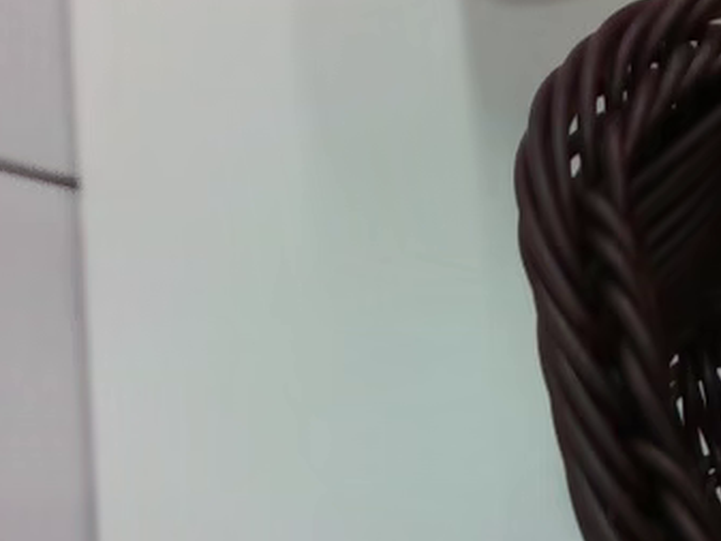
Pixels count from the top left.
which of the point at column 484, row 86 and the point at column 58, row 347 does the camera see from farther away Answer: the point at column 58, row 347
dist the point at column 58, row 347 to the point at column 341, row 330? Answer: 0.12 m
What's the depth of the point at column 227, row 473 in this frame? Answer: 0.46 m
